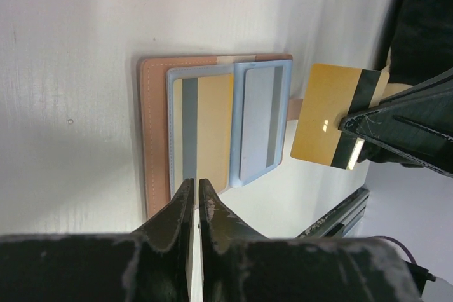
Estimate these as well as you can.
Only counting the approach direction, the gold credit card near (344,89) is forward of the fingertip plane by 9.2 cm.
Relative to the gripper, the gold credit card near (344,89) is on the right.
